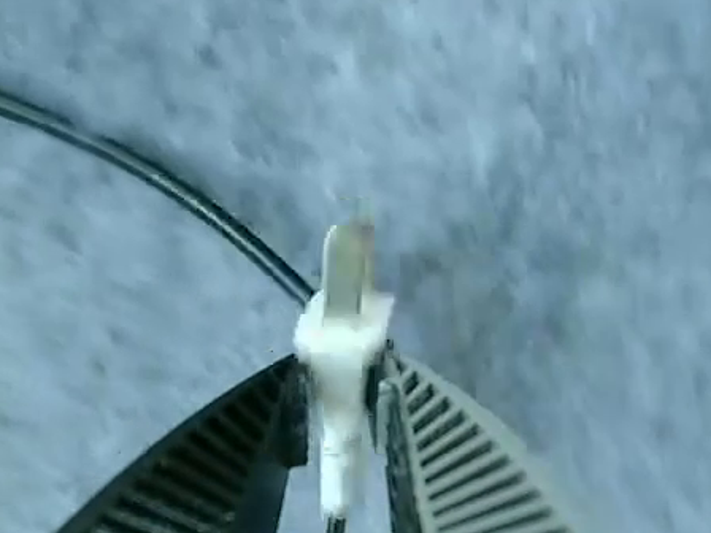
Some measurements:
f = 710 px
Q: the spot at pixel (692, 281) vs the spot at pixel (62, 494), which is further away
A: The spot at pixel (62, 494)
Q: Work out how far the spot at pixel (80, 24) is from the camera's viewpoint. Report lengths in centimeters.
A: Roughly 13.5 centimeters
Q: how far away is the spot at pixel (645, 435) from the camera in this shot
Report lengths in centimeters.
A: Roughly 15.4 centimeters
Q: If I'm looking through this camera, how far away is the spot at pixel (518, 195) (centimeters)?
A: Roughly 13.9 centimeters
